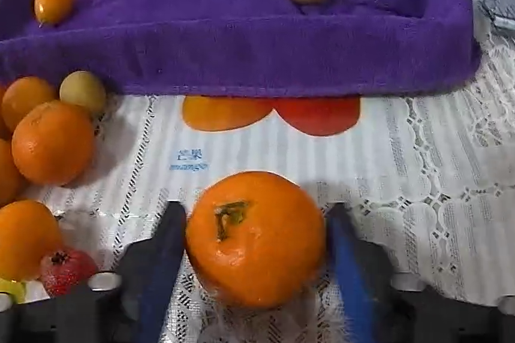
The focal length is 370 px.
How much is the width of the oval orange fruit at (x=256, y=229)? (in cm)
about 3.9 cm
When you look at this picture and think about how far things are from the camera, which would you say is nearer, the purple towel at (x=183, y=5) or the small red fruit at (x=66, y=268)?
the small red fruit
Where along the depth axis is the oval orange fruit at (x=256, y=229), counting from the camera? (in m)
about 0.092 m
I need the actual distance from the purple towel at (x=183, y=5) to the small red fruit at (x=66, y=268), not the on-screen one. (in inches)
about 6.9 in
